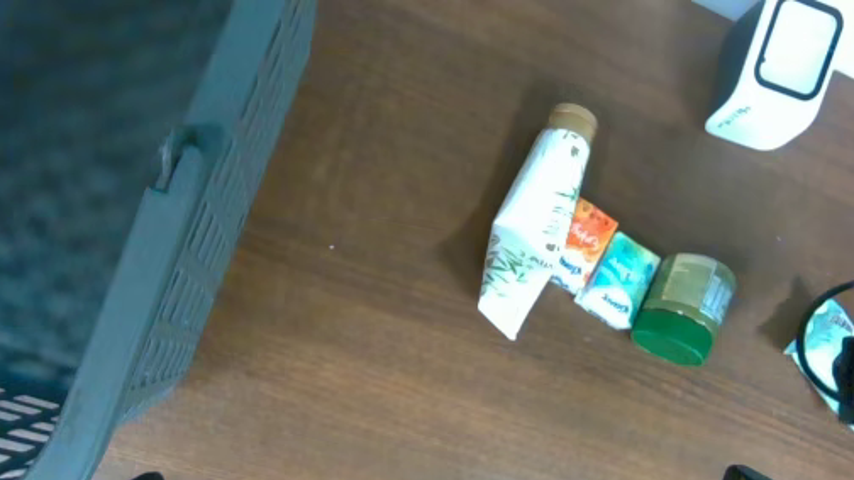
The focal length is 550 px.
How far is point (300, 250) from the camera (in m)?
0.464
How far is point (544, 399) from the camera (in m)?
0.494
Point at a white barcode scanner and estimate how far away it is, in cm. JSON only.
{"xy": [776, 66], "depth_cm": 51.0}
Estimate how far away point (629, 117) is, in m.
0.550
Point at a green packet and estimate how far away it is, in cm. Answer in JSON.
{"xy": [829, 329], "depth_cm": 54.6}
